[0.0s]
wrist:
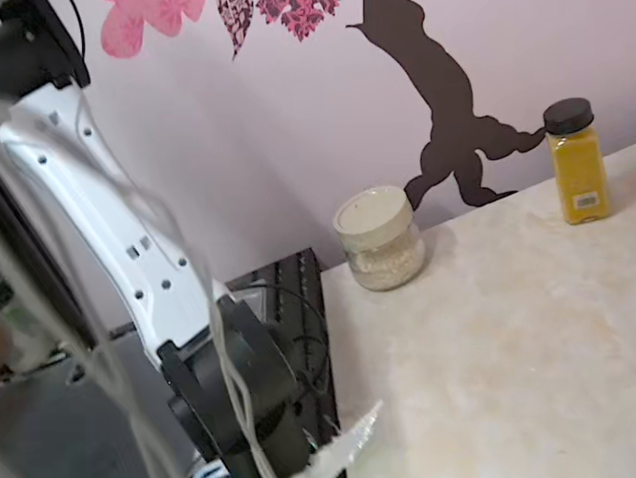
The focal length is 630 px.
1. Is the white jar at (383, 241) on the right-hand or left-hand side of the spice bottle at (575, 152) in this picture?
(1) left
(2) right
1
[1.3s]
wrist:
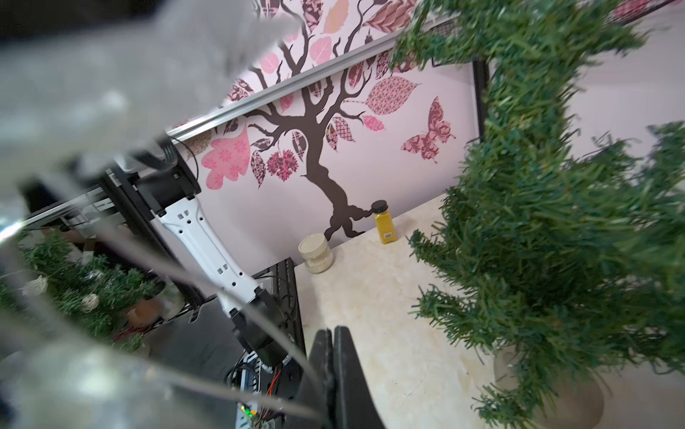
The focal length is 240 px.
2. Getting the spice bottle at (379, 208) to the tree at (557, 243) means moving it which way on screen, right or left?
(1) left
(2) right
2
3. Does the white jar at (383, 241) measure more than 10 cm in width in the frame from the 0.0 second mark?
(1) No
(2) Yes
1
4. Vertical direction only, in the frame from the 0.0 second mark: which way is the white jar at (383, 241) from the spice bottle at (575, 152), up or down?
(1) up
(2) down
2
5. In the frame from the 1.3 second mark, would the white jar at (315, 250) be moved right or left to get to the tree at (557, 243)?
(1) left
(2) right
2
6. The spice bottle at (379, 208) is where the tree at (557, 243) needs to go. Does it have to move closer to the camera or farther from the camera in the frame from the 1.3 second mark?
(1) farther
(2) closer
1
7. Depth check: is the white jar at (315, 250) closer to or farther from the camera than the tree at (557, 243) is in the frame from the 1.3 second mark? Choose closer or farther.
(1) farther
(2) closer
1
